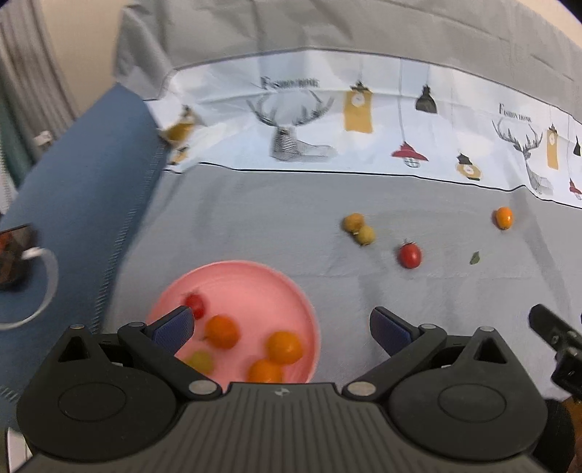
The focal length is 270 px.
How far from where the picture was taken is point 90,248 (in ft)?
0.925

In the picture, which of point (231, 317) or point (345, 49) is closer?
point (231, 317)

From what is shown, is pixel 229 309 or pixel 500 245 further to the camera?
pixel 500 245

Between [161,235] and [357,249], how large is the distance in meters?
0.288

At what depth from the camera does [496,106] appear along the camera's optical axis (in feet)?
1.530

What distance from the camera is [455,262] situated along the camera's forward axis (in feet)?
1.140

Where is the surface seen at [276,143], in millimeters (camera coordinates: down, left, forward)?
(-195, 15, 506)

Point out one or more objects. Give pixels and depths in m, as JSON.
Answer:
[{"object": "round pink plastic plate", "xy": [307, 316], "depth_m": 0.293}]

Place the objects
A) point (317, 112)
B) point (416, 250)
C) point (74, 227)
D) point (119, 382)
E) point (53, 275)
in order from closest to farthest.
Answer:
point (119, 382) < point (53, 275) < point (74, 227) < point (416, 250) < point (317, 112)

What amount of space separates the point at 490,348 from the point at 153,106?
1.895 feet

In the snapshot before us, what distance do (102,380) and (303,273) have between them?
0.312 meters

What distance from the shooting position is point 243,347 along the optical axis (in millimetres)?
289

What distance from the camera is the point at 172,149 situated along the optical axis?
51.9 cm

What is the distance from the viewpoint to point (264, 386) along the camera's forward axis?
0.061 m

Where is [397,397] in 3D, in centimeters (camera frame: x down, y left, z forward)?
(3.8, -2.8, 5.4)

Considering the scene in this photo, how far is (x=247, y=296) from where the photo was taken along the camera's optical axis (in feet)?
1.064

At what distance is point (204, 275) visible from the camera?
331 mm

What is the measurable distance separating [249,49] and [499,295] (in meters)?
0.630
